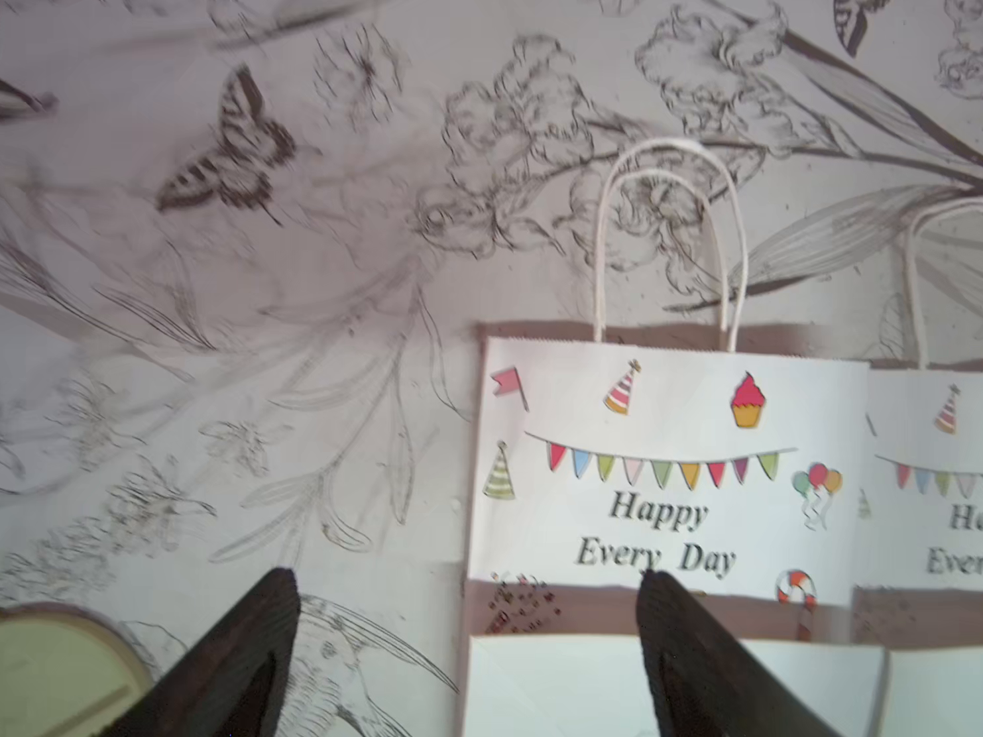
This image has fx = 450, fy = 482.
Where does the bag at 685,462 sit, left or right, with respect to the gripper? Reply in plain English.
The side of the gripper that the bag at 685,462 is on is the right.
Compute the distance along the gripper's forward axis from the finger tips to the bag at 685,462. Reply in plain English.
Only counting the approach direction, the bag at 685,462 is forward of the fingertip plane by 5.3 in.
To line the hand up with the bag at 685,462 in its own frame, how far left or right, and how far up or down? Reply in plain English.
The in-plane displacement from the gripper axis to the bag at 685,462 amounts to 4.8 in to the right and 3.3 in down.
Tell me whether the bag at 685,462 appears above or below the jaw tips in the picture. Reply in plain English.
In the picture, the bag at 685,462 is above the jaw tips.
